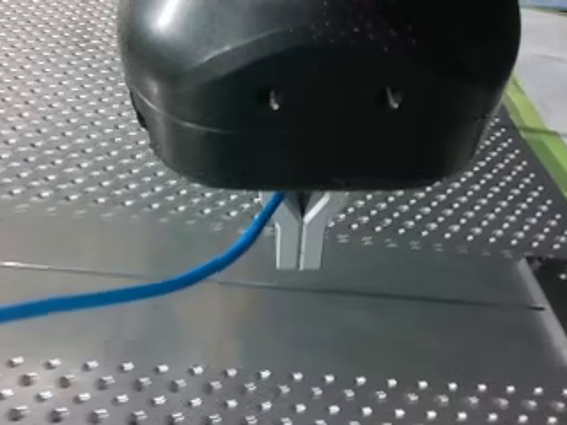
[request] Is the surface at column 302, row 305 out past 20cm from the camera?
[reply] Yes.
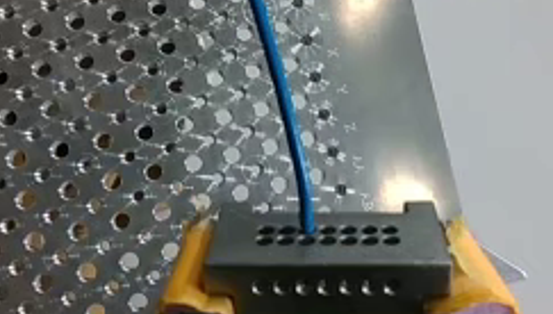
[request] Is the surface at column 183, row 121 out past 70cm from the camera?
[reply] No.
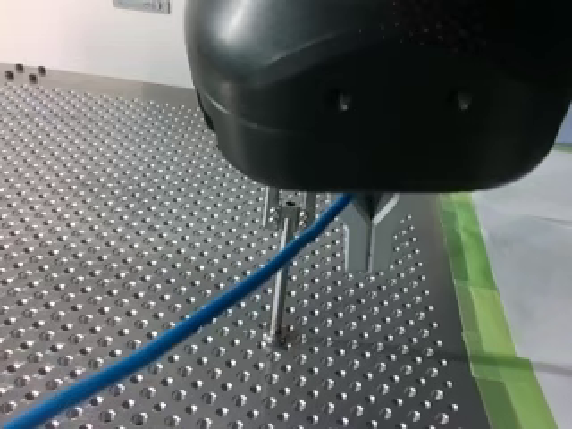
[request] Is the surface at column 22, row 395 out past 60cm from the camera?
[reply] No.
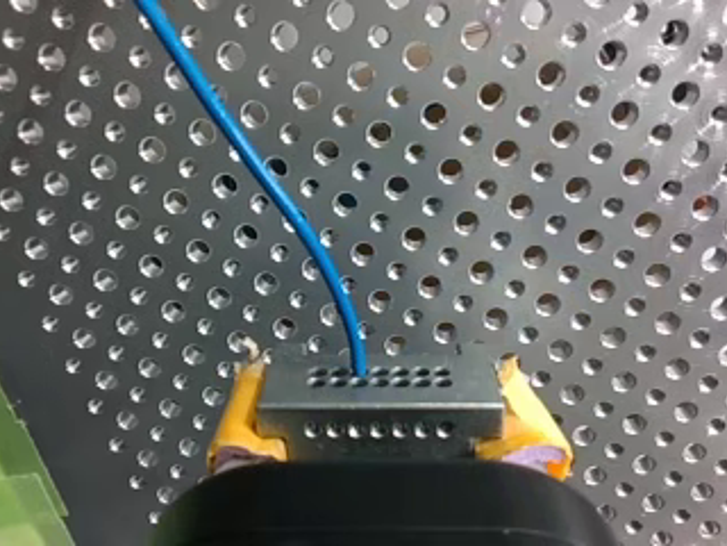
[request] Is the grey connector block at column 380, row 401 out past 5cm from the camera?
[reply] Yes.
